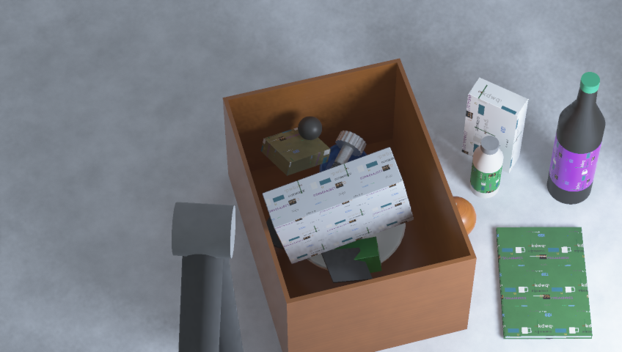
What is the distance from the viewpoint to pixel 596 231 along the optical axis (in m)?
3.10

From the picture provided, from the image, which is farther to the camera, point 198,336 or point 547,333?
point 547,333

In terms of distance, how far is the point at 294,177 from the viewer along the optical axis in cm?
316.3

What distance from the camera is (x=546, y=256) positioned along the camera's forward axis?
3064 mm

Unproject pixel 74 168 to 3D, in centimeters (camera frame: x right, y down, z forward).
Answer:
(-40.7, -1.3, 317.9)

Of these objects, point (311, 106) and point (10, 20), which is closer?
point (311, 106)

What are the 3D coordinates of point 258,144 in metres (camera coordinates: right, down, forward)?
(-0.088, -0.053, 3.112)

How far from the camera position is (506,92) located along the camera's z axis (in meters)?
3.06

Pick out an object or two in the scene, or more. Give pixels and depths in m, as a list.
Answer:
- box (294, 151): 3.010 m
- tile (345, 265): 2.953 m

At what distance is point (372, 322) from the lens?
2892 mm

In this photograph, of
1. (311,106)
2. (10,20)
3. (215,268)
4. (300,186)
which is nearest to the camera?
(215,268)

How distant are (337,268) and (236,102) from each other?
12.46 inches

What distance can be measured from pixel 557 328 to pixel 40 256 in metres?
0.86

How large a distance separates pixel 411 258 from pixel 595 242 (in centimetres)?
31.0

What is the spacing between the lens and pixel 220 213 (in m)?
2.25

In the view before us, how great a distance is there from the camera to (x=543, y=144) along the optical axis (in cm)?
320.3

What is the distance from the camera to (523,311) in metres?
3.00

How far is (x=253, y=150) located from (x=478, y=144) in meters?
0.39
